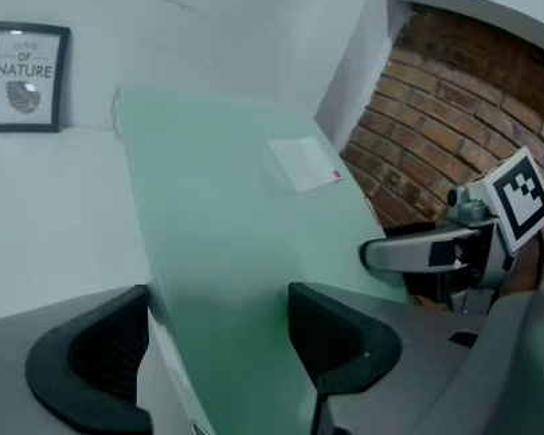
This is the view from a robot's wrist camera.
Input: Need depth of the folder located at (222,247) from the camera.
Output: 9.3 cm
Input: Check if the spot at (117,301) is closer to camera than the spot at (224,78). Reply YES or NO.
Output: YES
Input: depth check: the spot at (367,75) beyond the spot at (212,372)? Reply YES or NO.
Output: YES
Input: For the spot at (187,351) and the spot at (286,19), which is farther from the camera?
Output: The spot at (286,19)
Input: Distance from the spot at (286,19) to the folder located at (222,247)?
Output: 62.7 cm
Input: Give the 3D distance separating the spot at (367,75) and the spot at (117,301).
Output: 75.4 cm
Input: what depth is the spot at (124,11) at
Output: 18.9 cm
